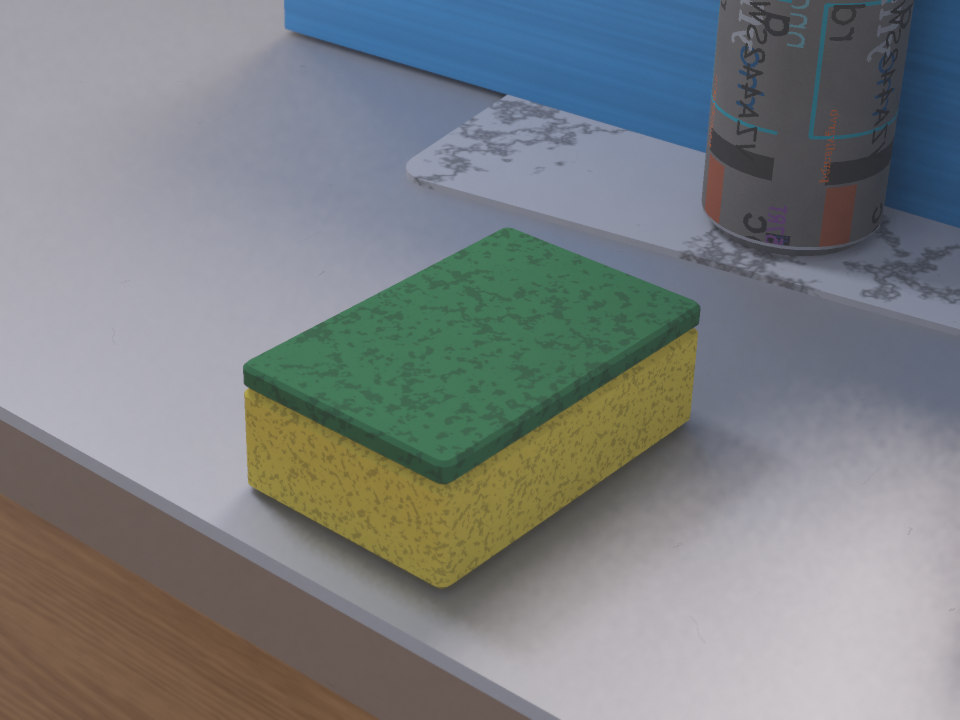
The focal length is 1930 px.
Distance of the sponge located at x=469, y=401 from the lens in centimetres? Reply in plain English. -> From the lens, the sponge located at x=469, y=401 is about 42.3 cm away.
In this picture, how far from the camera is the spot at x=738, y=418 in centimetres? Reply in plain English. -> The camera sees the spot at x=738, y=418 at a depth of 48.3 cm.
Depth ordering question: the spot at x=657, y=280 in front of the spot at x=256, y=422 relative to the camera? Answer yes or no. -> No.
